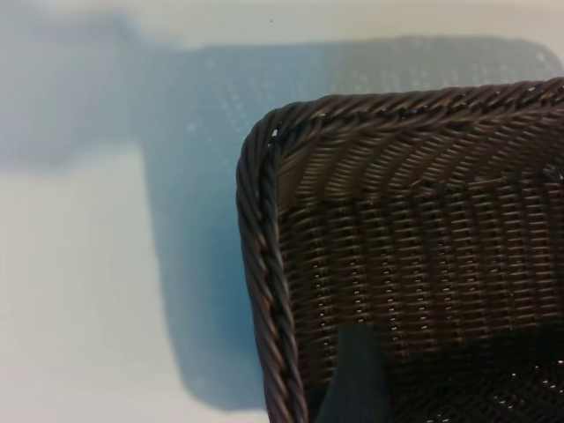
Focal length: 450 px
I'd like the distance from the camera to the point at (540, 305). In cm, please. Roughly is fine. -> 25 centimetres.
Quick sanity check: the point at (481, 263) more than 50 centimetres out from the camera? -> Nope.
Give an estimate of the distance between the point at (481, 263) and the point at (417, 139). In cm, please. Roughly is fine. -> 9 centimetres.
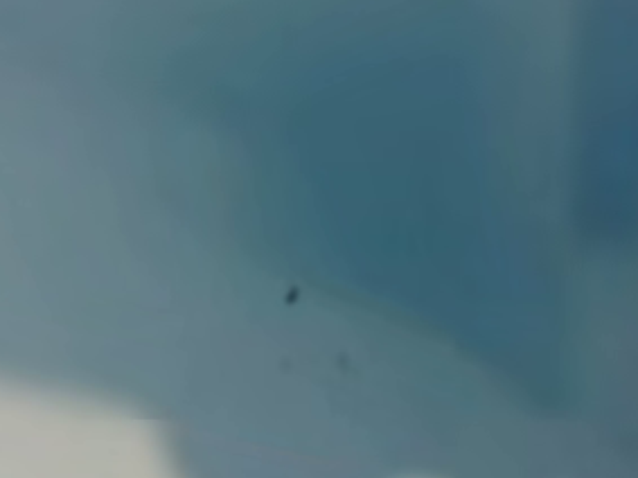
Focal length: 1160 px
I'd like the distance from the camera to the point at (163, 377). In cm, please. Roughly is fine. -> 15 centimetres.
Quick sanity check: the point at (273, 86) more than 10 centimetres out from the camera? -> Yep.
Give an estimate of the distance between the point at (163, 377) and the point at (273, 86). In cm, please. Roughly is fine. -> 4 centimetres.
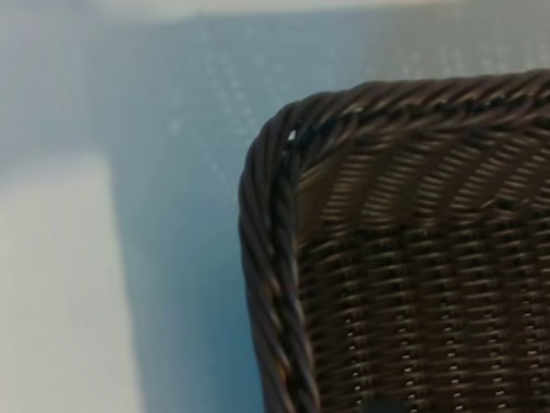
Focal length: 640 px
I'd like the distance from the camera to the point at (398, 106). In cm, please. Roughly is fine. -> 16 centimetres.
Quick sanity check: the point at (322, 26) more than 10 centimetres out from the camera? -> Yep.
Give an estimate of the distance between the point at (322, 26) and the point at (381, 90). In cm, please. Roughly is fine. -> 7 centimetres.
